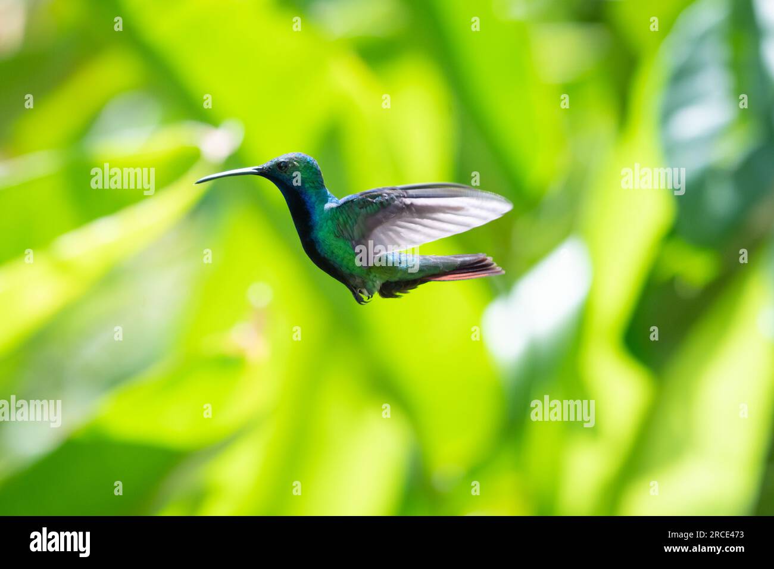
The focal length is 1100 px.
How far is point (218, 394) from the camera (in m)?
0.532
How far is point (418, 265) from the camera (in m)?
0.372
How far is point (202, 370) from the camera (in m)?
0.517
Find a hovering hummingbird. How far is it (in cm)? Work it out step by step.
Location: (379, 227)
Endpoints: (198, 183), (502, 271)
Size in the image = √((502 - 198)² + (271 - 183)²) = 316 px
True size ≈ 10.5 cm
Distance from the camera = focal length × true size / size in the image = 1100 × 10.5 / 316 = 36.6 cm
